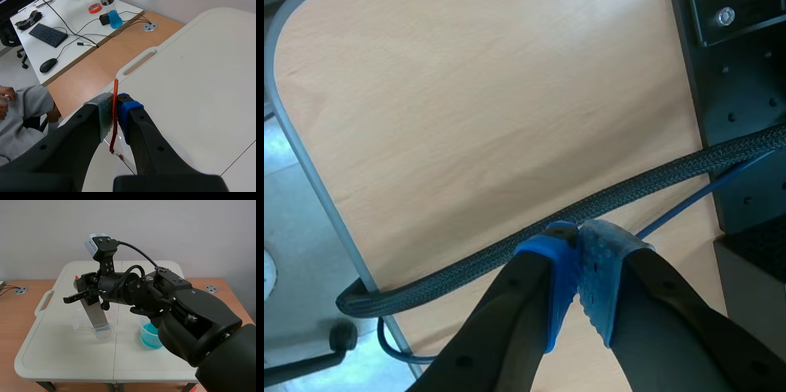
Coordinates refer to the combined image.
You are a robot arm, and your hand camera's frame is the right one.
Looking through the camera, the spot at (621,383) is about 13 in away.
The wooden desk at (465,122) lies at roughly 10 in from the camera.
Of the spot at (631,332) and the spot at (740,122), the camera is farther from the spot at (740,122).
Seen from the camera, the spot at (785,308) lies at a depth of 9 in.
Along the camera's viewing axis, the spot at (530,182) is 11 in out.
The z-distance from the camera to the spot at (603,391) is 13 in.
